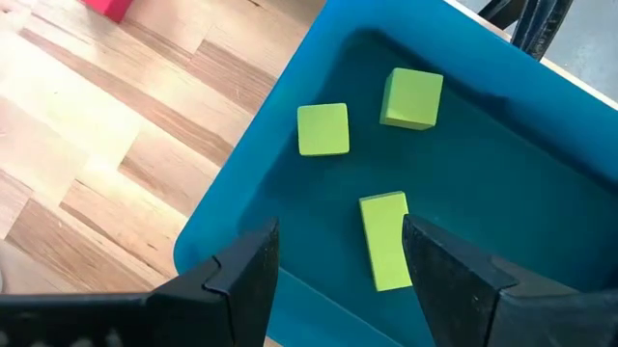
Relative to the camera, the point at (x=159, y=229) sits at a depth of 23 centimetres.
The camera sees the point at (x=430, y=68) at a depth of 21 centimetres.
The distance between the lens and the point at (x=397, y=221) is 20 centimetres.
The real-world distance between the point at (x=219, y=103) and the point at (x=392, y=306) is approximately 19 centimetres.
The camera is separated from the point at (x=219, y=103) by 22 centimetres.
The camera's distance to the point at (x=392, y=306) comes out to 22 centimetres.
The point at (x=298, y=234) is at a depth of 22 centimetres.
The real-world distance between the point at (x=298, y=234) and the point at (x=397, y=221) is approximately 7 centimetres.
